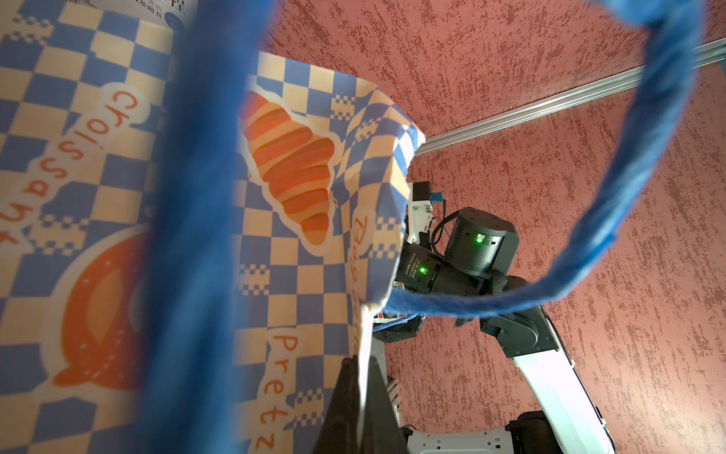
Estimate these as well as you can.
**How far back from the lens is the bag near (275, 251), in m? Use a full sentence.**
The distance from the camera to the bag near (275, 251) is 0.14 metres.

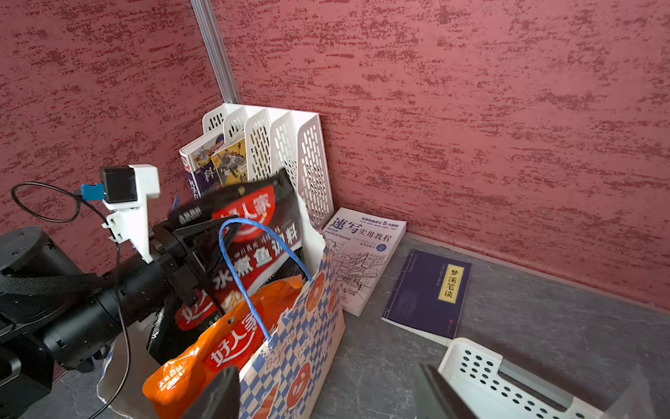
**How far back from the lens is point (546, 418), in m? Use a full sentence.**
The distance from the camera to point (546, 418) is 0.41 metres.

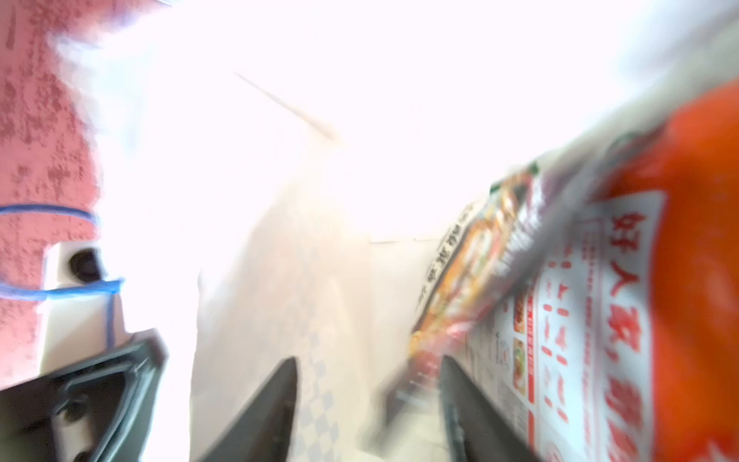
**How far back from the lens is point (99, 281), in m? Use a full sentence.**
The distance from the camera to point (99, 281) is 0.17 metres.

